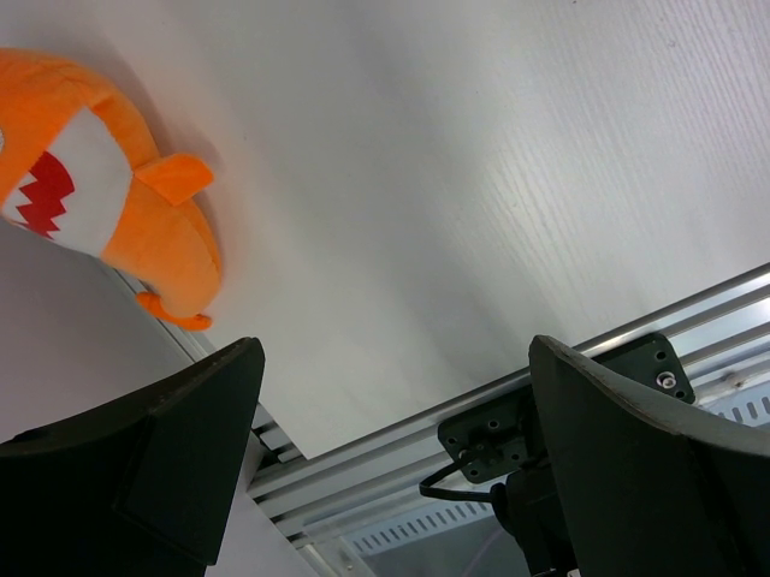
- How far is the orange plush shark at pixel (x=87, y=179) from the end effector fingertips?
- 22.5 centimetres
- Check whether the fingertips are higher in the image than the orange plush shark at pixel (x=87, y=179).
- no
